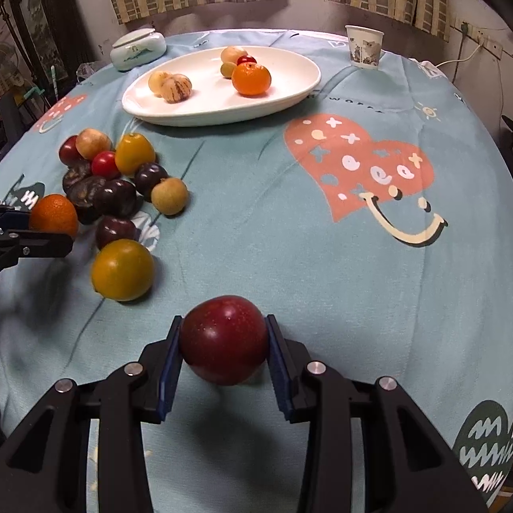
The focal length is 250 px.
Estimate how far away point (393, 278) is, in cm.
13.3
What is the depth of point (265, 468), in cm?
9.6
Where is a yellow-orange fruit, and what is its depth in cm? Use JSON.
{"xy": [123, 268], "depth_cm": 13.1}
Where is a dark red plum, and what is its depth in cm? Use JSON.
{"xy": [225, 342], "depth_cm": 9.1}
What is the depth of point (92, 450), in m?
0.106
